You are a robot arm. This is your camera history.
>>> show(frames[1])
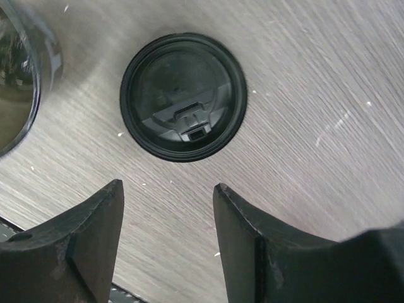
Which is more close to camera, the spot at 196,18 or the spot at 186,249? The spot at 196,18 and the spot at 186,249 differ in depth, and the closer of them is the spot at 196,18.
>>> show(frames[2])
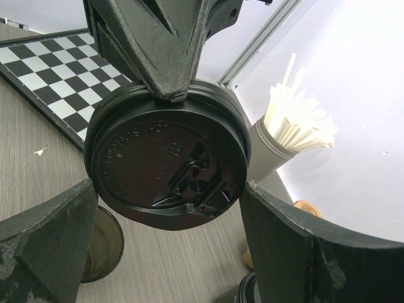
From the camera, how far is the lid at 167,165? The depth of the lid at 167,165 is 5.2 inches.
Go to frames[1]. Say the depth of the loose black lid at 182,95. The loose black lid at 182,95 is at a depth of 8.2 inches.
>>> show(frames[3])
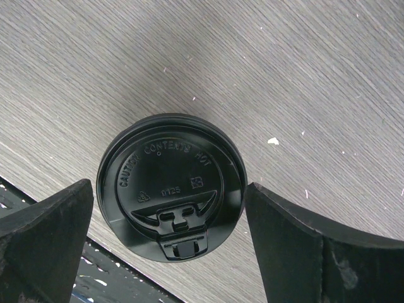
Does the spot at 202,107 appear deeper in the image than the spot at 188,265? No.
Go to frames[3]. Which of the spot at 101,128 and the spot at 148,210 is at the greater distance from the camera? As for the spot at 101,128 and the spot at 148,210, the farther away is the spot at 101,128.
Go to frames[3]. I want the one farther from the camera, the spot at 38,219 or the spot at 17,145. Of the pair the spot at 38,219 and the spot at 17,145, the one farther out is the spot at 17,145.
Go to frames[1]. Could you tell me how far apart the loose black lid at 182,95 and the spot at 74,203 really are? The distance of the loose black lid at 182,95 from the spot at 74,203 is about 5.2 inches.
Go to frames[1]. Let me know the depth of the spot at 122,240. The distance from the camera to the spot at 122,240 comes out to 10.0 inches.
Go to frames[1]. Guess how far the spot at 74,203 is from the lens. Along the camera's viewing axis, the spot at 74,203 is 9.0 inches out.
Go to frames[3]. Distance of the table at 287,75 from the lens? In camera coordinates, the table at 287,75 has a depth of 9.6 inches.
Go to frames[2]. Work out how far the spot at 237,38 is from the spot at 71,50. Taking depth into account, the spot at 237,38 and the spot at 71,50 are 20.3 inches apart.
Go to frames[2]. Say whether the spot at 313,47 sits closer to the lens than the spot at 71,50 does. No.
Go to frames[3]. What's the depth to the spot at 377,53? The range from the camera to the spot at 377,53 is 9.7 inches.
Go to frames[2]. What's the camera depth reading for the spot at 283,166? The camera sees the spot at 283,166 at a depth of 31.7 inches.
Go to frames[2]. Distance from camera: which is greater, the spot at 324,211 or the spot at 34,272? Measured from the camera, the farther of the spot at 324,211 and the spot at 34,272 is the spot at 324,211.
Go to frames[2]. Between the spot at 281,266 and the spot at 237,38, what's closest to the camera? Looking at the spot at 281,266 and the spot at 237,38, the camera sits closer to the spot at 281,266.
